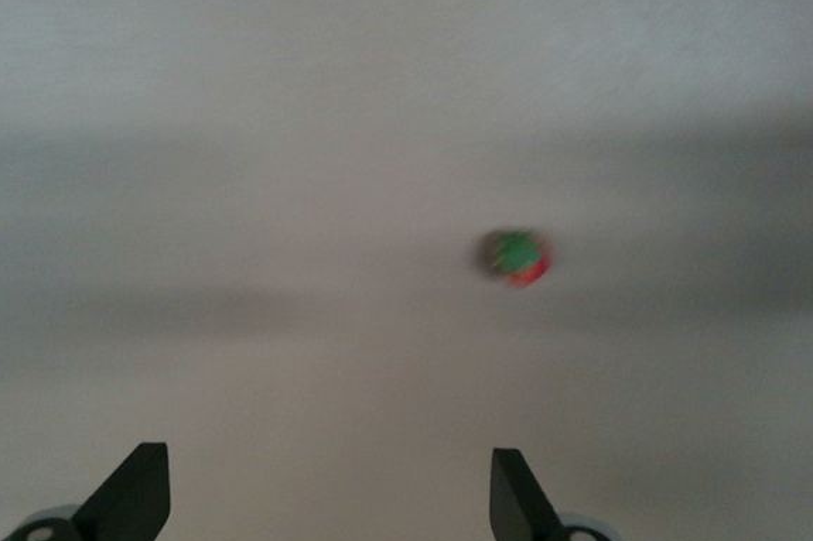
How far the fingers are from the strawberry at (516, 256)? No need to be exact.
0.20m away.
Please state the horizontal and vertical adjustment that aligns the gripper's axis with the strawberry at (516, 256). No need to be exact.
Shift 0.10m to the right and 0.06m up.
